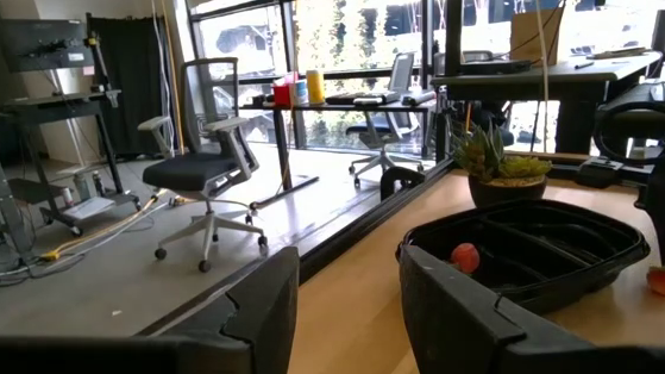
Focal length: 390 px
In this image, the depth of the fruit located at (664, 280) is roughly 1.3 feet.
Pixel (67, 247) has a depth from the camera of 8.4 feet.
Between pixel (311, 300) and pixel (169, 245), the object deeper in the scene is pixel (169, 245).
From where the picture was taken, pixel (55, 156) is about 13.0 feet away.
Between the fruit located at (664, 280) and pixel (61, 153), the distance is 15.7 feet.
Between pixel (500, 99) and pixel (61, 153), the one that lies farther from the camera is pixel (61, 153).
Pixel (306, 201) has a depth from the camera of 9.8 feet.
